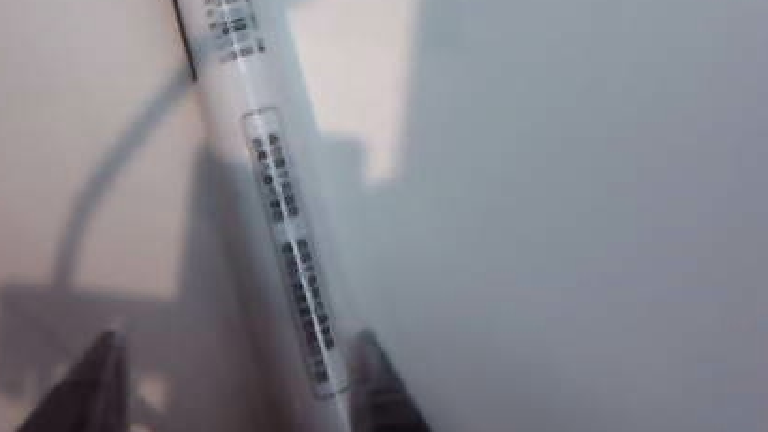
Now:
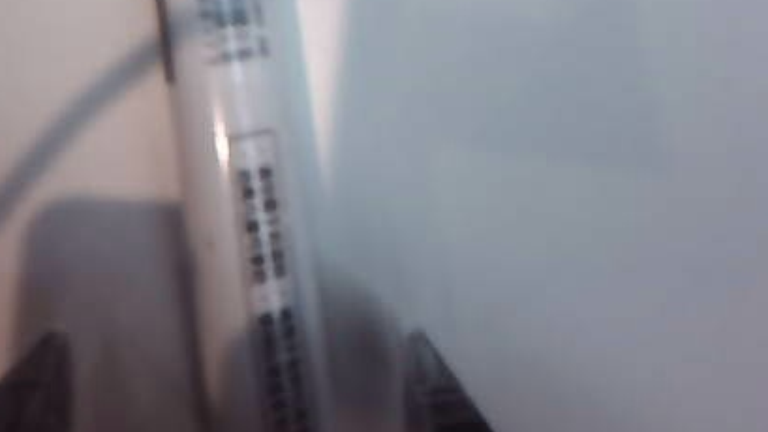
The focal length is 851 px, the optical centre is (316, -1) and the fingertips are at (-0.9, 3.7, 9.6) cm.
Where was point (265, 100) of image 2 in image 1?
[267, 84]
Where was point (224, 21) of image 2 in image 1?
[228, 28]
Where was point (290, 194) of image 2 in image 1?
[295, 154]
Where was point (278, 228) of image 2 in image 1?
[288, 179]
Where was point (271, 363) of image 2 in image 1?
[294, 280]
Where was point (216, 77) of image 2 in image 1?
[229, 70]
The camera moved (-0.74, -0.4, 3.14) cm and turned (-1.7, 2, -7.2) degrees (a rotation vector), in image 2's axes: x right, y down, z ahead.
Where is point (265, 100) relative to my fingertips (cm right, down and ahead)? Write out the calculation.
In image 1: (267, 84)
Lens distortion: small
Corrected for the turn = (267, 84) rotated by (1.7, -2, 7.2) degrees = (229, 50)
Shift in y = 50 - 100 = -50 px
Pixels from centre = 50 - (-1) = 51 px
Depth = (focal length * move down - pixels from centre * move ahead) / shift = (851 * (-0.4) - 51 * 3.14) / (-50) = (-340.4 - 160.14) / (-50) = -500.54 / (-50) = 10.0 cm
Right of the camera = (x - centre x) * depth / focal length = (265 - 316) * 10.0 / 851 = -0.6 cm
Down from the camera = (y - centre y) * depth / focal length = (100 - (-1)) * 10.0 / 851 = 1.2 cm
From the fingertips = (right, down, depth) - fingertips = (-0.6, 1.2, 10.0) - (-0.9, 3.7, 9.6) = (0.3, -2.5, 0.4) cm
Would the fingertips close on that exact spot? no
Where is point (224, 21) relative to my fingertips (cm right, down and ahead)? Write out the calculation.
In image 1: (228, 28)
Lens distortion: small
Corrected for the turn = (228, 28) rotated by (1.7, -2, 7.2) degrees = (197, -10)
Shift in y = -10 - 21 = -31 px
Pixels from centre = -10 - (-1) = -9 px
Depth = (focal length * move down - pixels from centre * move ahead) / shift = (851 * (-0.4) - (-9) * 3.14) / (-31) = (-340.4 - (-28.26)) / (-31) = -312.14 / (-31) = 10.1 cm
Right of the camera = (x - centre x) * depth / focal length = (224 - 316) * 10.1 / 851 = -1.1 cm
Down from the camera = (y - centre y) * depth / focal length = (21 - (-1)) * 10.1 / 851 = 0.3 cm
From the fingertips = (right, down, depth) - fingertips = (-1.1, 0.3, 10.1) - (-0.9, 3.7, 9.6) = (-0.2, -3.4, 0.5) cm
Would the fingertips close on that exact spot? no
